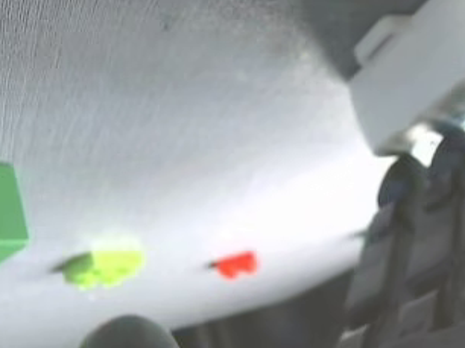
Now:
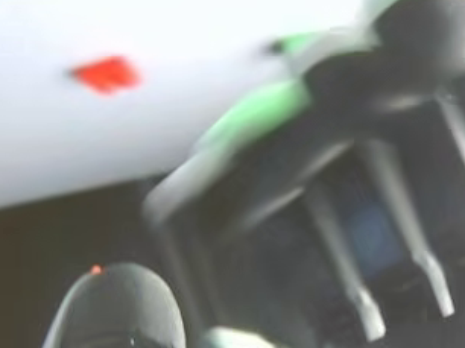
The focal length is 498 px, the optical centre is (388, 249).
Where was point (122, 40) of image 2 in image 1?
[261, 241]
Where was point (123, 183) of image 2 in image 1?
[182, 329]
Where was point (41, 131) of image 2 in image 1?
[156, 301]
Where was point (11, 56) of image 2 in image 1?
[180, 259]
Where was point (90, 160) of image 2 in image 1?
[171, 315]
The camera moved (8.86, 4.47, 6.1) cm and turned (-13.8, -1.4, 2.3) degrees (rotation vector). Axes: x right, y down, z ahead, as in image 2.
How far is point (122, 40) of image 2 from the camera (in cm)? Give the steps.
Same point in image 1: (261, 241)
Lens distortion: small
With the camera's turn undone = (261, 241) rotated by (13.8, 1.4, -2.3) degrees = (267, 124)
Shift in x = 267 − 122 = 145 px
Pixels from centre = 267 − 388 = -121 px
Depth = (focal length × move right − pixels from centre × move ahead) / shift = (498 × 8.86 − (-121) × 6.1) / 145 = (4412.28 − (-738.1)) / 145 = 5150.38 / 145 = 35.5 cm
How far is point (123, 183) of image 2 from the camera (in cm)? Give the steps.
Same point in image 1: (182, 329)
Lens distortion: small
With the camera's turn undone = (182, 329) rotated by (13.8, 1.4, -2.3) degrees = (199, 216)
Shift in x = 199 − 123 = 76 px
Pixels from centre = 199 − 388 = -189 px
Depth = (focal length × move right − pixels from centre × move ahead) / shift = (498 × 8.86 − (-189) × 6.1) / 76 = (4412.28 − (-1152.9)) / 76 = 5565.18 / 76 = 73.2 cm
